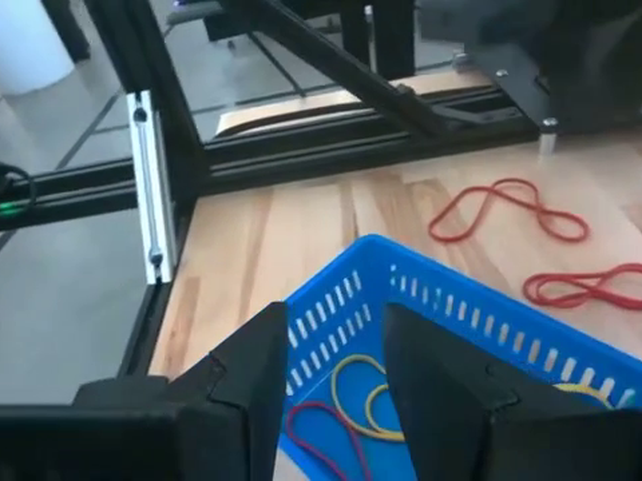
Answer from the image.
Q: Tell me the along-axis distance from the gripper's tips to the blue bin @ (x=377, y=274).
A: About 123mm.
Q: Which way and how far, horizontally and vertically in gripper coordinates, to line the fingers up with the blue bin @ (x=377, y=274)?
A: Right 36mm, then down 45mm.
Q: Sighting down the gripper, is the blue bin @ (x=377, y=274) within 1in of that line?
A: nope
